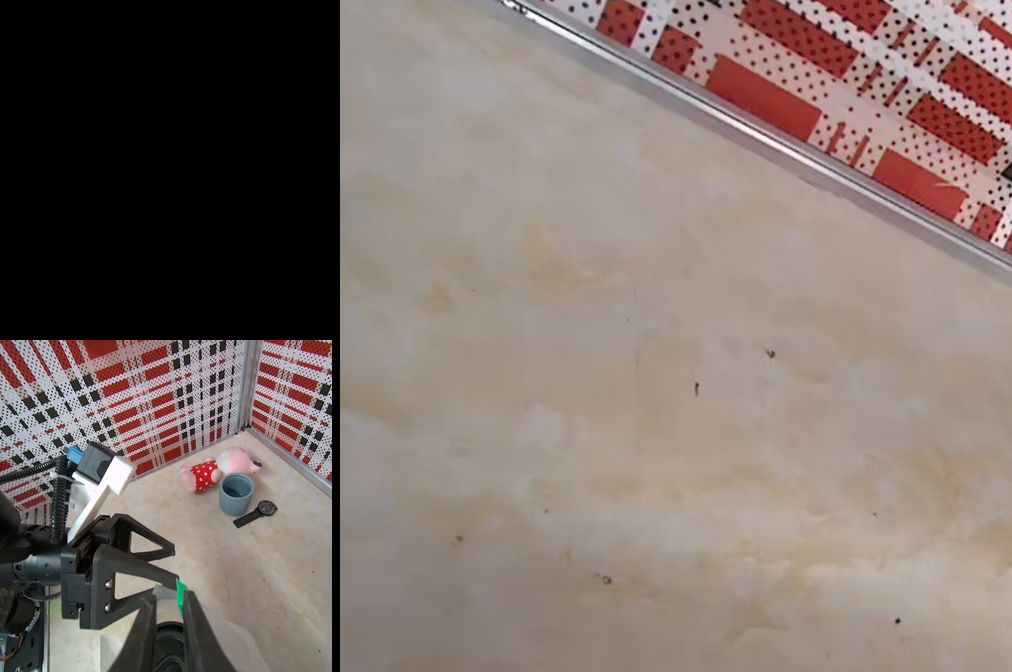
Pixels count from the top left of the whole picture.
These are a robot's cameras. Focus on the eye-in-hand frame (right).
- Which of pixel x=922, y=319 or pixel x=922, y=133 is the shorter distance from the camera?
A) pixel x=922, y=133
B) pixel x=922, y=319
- B)
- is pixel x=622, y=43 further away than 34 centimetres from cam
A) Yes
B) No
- A)
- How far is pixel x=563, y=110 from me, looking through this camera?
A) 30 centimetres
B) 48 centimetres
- B)
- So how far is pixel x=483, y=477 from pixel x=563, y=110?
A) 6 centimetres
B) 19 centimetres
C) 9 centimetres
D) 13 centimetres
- B)
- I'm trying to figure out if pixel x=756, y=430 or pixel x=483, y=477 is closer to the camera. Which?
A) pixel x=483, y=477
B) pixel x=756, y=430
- A)
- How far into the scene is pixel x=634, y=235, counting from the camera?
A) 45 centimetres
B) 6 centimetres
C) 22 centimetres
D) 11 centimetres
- A)
